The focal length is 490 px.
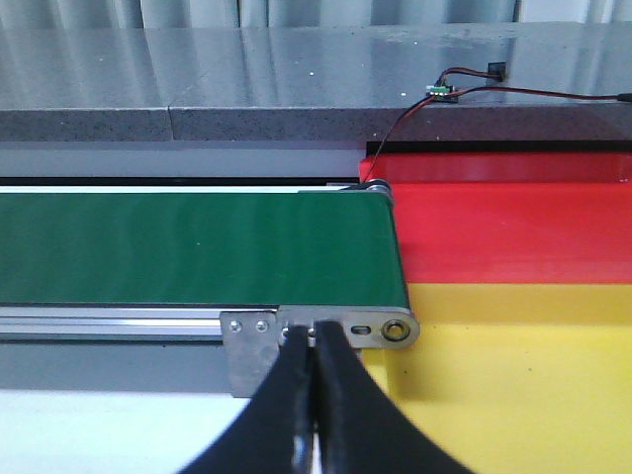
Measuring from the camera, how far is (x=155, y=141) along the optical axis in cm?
57.3

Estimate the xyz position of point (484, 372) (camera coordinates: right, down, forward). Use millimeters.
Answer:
(109, 88, 323)

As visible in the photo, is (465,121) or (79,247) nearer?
(79,247)

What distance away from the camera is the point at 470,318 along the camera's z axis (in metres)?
0.362

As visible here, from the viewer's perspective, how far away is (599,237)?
1.499 feet

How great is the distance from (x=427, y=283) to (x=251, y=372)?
14.0 centimetres

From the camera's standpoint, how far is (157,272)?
12.84 inches

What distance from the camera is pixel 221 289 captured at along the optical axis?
306 mm

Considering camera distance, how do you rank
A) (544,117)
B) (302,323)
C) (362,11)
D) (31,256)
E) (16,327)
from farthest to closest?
(362,11) > (544,117) > (31,256) > (16,327) > (302,323)

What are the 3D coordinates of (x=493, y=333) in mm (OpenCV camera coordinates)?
(125, 68, 352)

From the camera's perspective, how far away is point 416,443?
6.9cm

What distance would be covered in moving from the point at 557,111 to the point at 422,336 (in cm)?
29.6

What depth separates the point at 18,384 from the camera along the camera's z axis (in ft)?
1.138

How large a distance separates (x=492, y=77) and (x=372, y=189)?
10.29 inches

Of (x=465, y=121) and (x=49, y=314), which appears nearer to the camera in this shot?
(x=49, y=314)

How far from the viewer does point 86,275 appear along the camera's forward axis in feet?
1.077

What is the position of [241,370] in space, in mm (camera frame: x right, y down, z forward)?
(-47, 84, 313)

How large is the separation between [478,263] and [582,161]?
20.2 centimetres

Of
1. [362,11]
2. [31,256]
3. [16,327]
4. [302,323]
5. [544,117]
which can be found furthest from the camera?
[362,11]

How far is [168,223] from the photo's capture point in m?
0.381

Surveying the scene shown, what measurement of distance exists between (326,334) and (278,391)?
0.080ft

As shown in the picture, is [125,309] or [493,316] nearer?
[125,309]

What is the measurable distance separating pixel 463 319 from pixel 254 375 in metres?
0.156
